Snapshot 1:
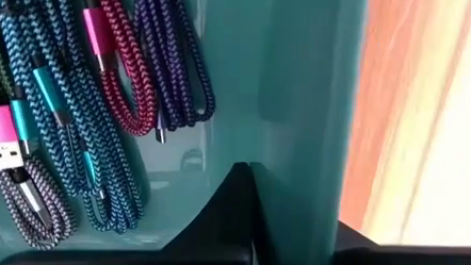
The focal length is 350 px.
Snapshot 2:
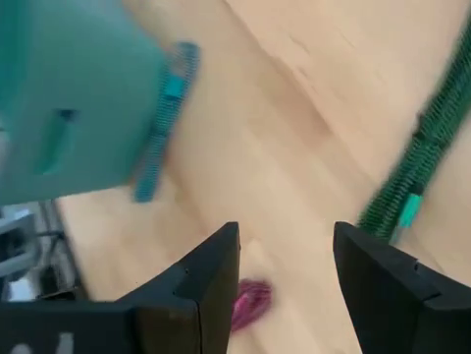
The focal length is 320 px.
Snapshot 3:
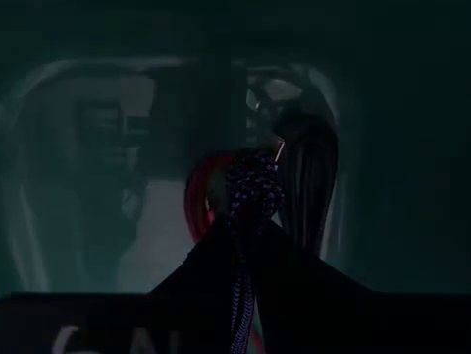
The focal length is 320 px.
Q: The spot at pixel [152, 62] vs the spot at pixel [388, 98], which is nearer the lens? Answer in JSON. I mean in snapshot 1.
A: {"result": "spot at pixel [152, 62]"}
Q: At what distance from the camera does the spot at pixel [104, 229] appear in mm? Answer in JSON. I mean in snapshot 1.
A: {"result_mm": 160}
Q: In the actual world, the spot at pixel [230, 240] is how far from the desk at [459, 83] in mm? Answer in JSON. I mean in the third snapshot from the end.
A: {"result_mm": 154}
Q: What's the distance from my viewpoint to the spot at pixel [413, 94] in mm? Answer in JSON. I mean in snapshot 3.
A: {"result_mm": 143}
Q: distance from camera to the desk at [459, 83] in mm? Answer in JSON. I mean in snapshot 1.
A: {"result_mm": 166}
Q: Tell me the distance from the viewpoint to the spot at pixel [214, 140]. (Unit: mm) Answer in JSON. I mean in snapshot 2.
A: {"result_mm": 261}
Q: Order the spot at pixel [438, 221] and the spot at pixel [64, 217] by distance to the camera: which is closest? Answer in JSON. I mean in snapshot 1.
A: {"result": "spot at pixel [64, 217]"}
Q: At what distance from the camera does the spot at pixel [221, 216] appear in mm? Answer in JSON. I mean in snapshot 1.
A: {"result_mm": 71}
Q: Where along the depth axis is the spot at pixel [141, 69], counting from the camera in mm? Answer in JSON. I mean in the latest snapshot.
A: {"result_mm": 121}
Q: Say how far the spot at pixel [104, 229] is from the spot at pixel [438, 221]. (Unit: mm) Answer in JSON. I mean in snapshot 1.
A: {"result_mm": 174}
